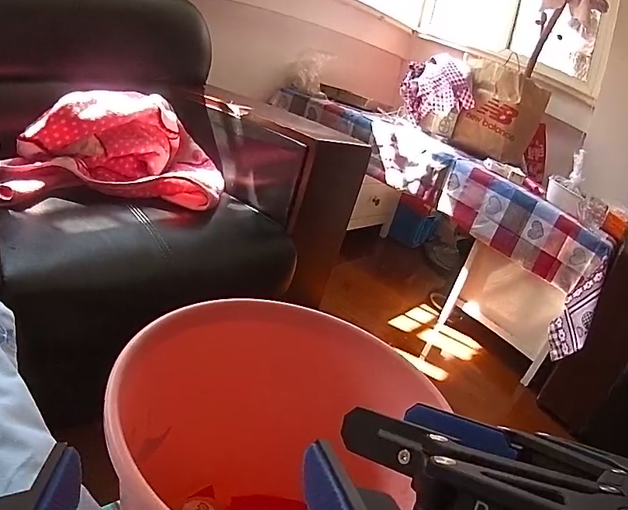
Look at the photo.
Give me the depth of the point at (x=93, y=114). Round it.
Roughly 79 centimetres from the viewpoint.
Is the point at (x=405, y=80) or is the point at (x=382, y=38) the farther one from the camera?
Probably the point at (x=382, y=38).
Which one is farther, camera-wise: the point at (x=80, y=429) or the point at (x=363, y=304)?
It's the point at (x=363, y=304).
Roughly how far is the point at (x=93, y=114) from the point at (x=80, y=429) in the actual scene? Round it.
57 centimetres
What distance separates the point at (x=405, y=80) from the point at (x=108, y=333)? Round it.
My estimate is 147 centimetres.
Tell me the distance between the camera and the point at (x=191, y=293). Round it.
76 centimetres, roughly.
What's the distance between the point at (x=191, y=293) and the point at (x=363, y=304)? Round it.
Best guess: 86 centimetres.
